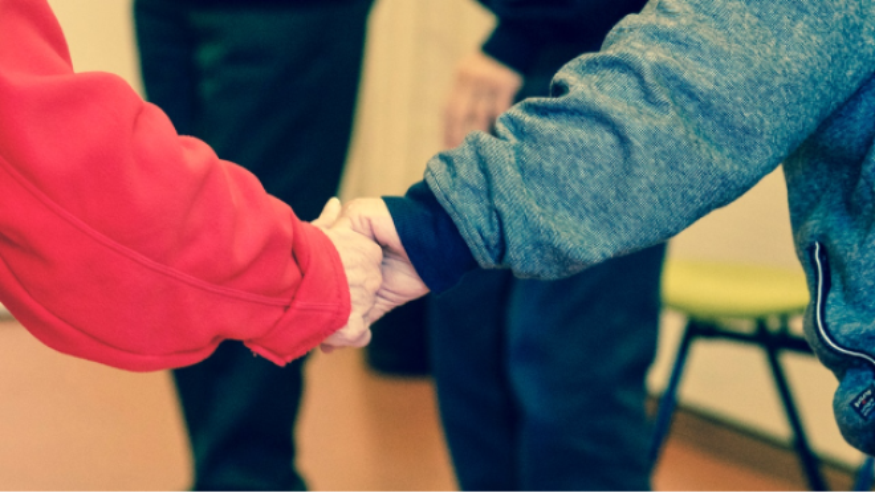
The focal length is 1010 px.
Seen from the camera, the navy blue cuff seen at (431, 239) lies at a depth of 774mm.
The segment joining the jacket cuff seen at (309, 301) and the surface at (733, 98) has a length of 345mm.
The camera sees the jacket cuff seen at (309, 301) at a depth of 771mm.
